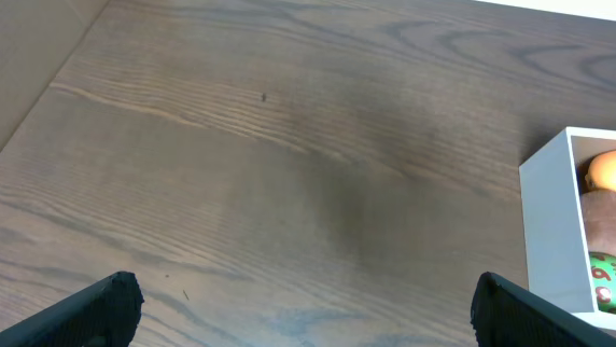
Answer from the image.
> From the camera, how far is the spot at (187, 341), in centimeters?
Approx. 40cm.
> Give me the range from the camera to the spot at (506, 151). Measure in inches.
Approx. 19in.
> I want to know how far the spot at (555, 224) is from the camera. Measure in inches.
Approx. 15in.
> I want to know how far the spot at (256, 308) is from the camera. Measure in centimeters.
Approx. 41cm.
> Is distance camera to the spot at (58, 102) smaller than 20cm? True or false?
False.
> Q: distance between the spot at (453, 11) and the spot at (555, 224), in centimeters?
Approx. 38cm.
